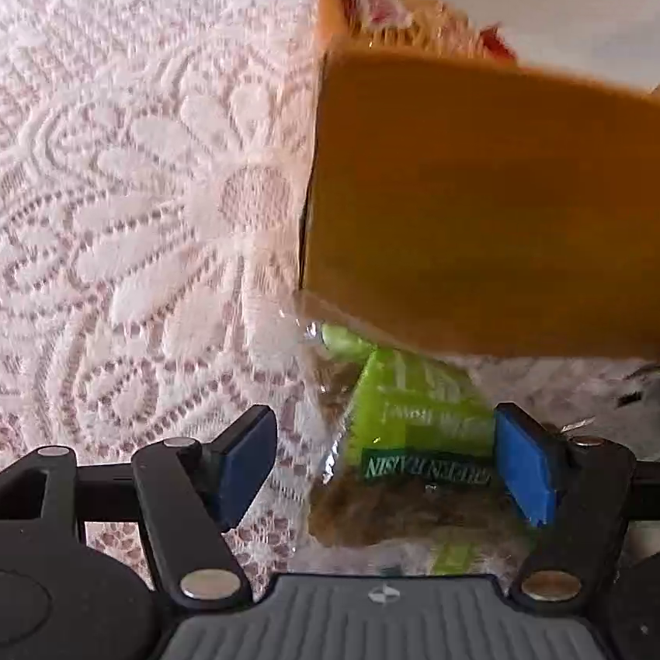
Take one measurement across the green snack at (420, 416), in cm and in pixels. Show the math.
Actual size ≈ 3.0 cm
Opposite edges: (417, 477), (424, 357)
Apparent size = √((424 − 417)² + (477 − 357)²) = 120 px
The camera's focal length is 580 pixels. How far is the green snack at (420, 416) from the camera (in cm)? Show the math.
Distance = focal length × actual size ÷ apparent size = 580 × 3.0 ÷ 120 = 14.5 cm
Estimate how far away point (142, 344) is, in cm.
18.1
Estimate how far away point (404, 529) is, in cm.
13.9
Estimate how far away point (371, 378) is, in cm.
13.6
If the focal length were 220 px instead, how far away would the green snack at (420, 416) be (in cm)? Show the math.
Distance = focal length × actual size ÷ apparent size = 220 × 3.0 ÷ 120 = 5.5 cm
